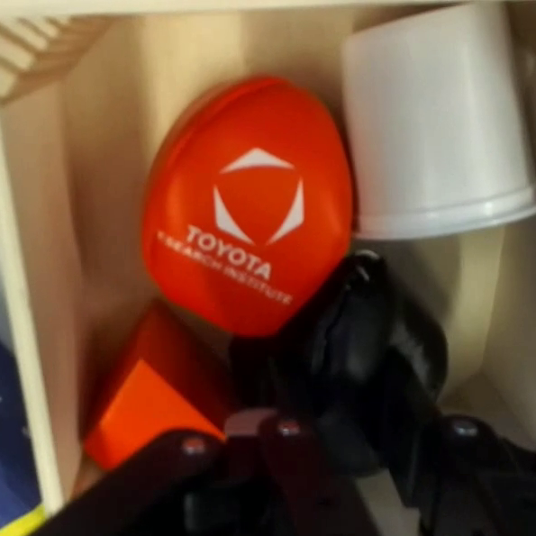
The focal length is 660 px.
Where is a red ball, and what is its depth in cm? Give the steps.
Position in the image: (250, 206)
Opposite edges: (192, 313), (310, 93)
Apparent span = sqrt((310 - 192)**2 + (313 - 93)**2) = 250 px
Actual span ~ 6.0 cm
Depth = focal length * actual span / apparent span = 660 * 6.0 / 250 = 15.8 cm
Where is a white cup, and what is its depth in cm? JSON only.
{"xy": [436, 118], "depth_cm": 14.8}
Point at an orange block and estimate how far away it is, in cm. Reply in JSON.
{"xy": [156, 406], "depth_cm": 16.3}
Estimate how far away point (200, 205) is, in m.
0.156
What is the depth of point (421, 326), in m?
0.170
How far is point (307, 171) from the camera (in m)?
0.155
